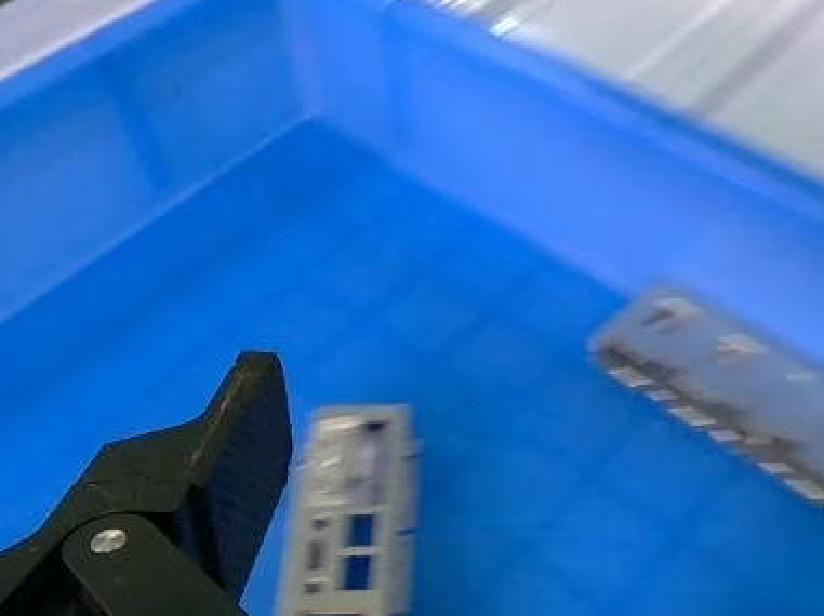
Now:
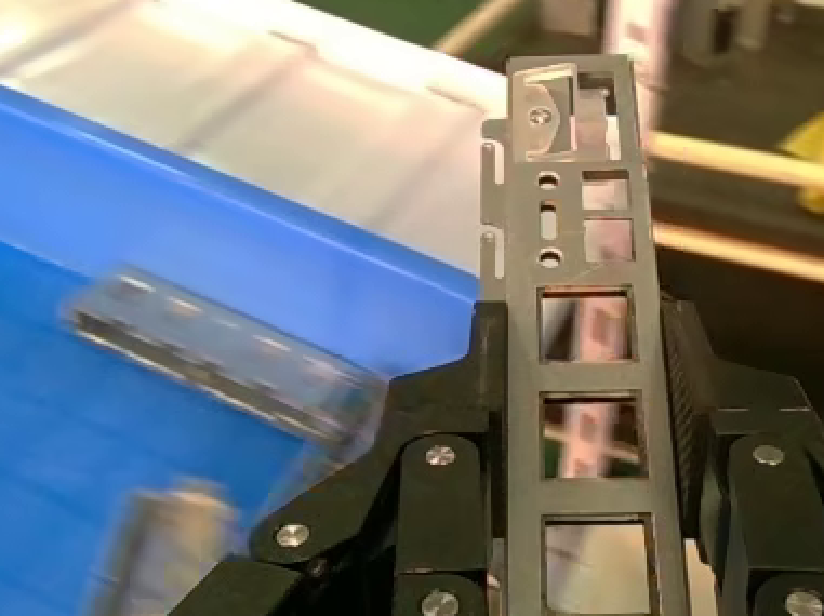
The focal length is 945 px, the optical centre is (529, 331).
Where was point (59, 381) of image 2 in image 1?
[586, 432]
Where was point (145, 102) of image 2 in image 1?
[648, 50]
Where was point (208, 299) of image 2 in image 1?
[770, 338]
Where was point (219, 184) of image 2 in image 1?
[821, 196]
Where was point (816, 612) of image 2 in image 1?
on the gripper
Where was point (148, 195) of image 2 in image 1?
[713, 200]
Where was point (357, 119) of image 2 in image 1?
out of view
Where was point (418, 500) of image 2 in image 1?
on the gripper
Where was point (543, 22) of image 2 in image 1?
out of view
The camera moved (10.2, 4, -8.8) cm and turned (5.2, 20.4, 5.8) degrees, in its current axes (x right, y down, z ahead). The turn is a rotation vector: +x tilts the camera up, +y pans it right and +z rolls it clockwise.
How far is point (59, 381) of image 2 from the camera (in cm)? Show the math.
Same point in image 1: (586, 432)
Lens distortion: small
Without the rotation = (586, 432) rotated by (-5.2, -20.4, -5.8) degrees = (255, 538)
Parallax in x = 255 - 59 = 196 px
Pixels from centre = 255 - 529 = -274 px
Depth = (focal length * move right - pixels from centre * move ahead) / parallax = (945 * 10.2 - (-274) * (-8.8)) / 196 = (9639 - 2411.2) / 196 = 7227.8 / 196 = 36.9 cm
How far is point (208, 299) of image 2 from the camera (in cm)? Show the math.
Same point in image 1: (770, 338)
Lens distortion: small
Without the rotation = (770, 338) rotated by (-5.2, -20.4, -5.8) degrees = (433, 417)
Parallax in x = 433 - 208 = 225 px
Pixels from centre = 433 - 529 = -96 px
Depth = (focal length * move right - pixels from centre * move ahead) / parallax = (945 * 10.2 - (-96) * (-8.8)) / 225 = (9639 - 844.8) / 225 = 8794.2 / 225 = 39.1 cm
